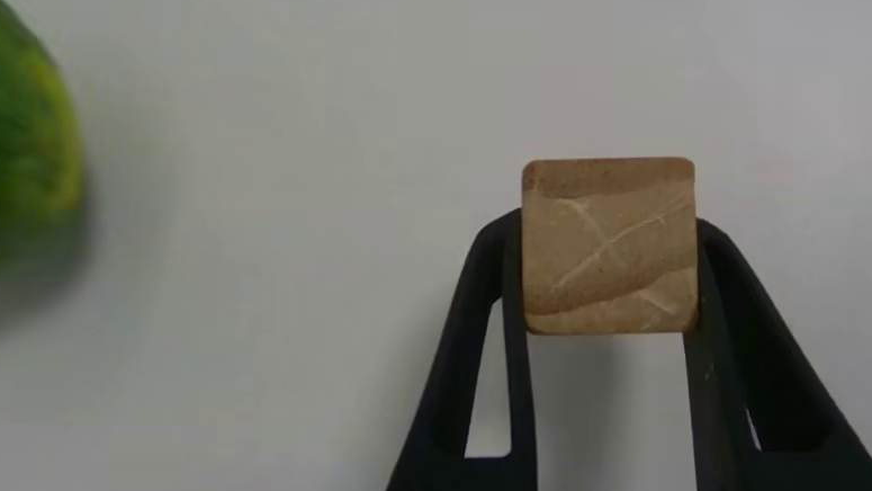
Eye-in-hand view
1. Before the grasp: does the wooden block at column 610, row 246 fit within a 0.4 in grip aperture?
nope
2. Let me know the depth of the wooden block at column 610, row 246. Roughly is fine.
about 4 in
